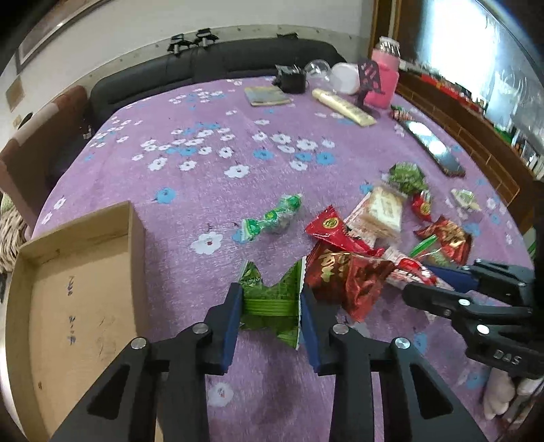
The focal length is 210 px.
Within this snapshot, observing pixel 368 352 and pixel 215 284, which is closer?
pixel 368 352

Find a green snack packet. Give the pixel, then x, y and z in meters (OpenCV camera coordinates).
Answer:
(272,299), at (0.002, 0.035, 0.108)

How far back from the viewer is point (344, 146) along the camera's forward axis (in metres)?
0.263

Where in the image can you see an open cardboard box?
(68,299)

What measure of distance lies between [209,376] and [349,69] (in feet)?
1.884

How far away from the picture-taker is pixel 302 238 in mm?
177

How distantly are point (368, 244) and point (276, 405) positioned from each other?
141 millimetres

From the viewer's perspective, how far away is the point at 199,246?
0.564 feet

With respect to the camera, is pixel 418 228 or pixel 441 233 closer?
pixel 441 233

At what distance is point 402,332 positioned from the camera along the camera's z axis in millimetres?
127

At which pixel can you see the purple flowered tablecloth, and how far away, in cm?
(211,153), 24.6 cm

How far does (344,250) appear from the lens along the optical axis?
15.2cm

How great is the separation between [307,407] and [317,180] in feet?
0.698

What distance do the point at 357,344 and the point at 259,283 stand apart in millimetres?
70

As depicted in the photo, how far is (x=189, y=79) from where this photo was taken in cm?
96.4

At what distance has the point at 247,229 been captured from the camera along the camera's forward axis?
16.0 centimetres

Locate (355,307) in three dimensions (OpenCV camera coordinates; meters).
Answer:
(0.053, 0.045, 0.116)

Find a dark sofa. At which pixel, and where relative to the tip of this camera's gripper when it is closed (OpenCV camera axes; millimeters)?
[211,68], offset (-354, -1058, 814)

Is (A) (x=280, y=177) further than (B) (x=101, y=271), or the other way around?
(A) (x=280, y=177)

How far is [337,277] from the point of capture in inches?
5.02

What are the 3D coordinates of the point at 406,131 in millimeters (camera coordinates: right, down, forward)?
(275, -206, 313)
